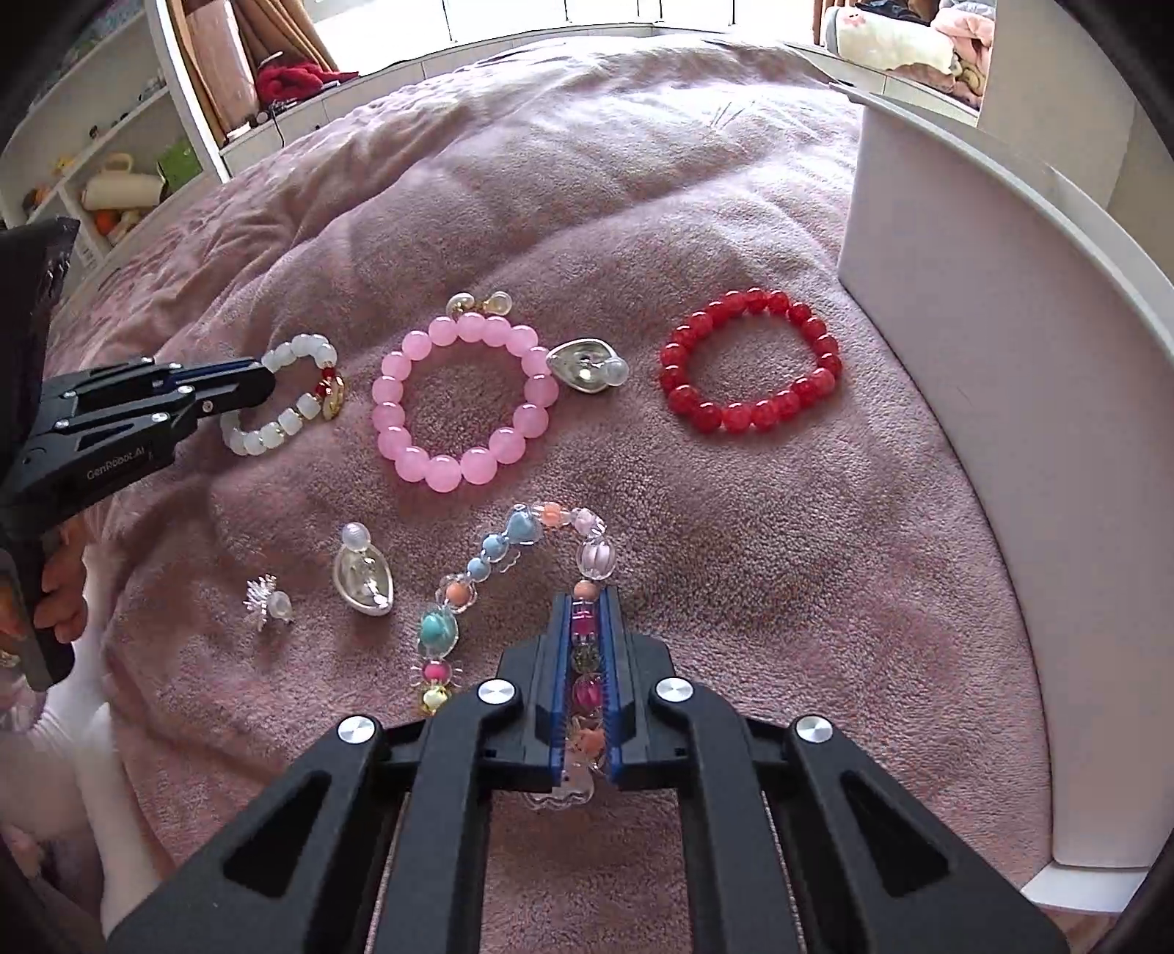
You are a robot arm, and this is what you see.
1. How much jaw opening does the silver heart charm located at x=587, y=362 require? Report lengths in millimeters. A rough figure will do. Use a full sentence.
Measured across, the silver heart charm located at x=587, y=362 comes to 23 millimetres.
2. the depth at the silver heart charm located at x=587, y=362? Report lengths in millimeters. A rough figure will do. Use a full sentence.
Looking through the camera, the silver heart charm located at x=587, y=362 is about 153 millimetres away.
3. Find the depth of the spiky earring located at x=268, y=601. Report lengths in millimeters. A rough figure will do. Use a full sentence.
Measured from the camera, the spiky earring located at x=268, y=601 is 128 millimetres away.
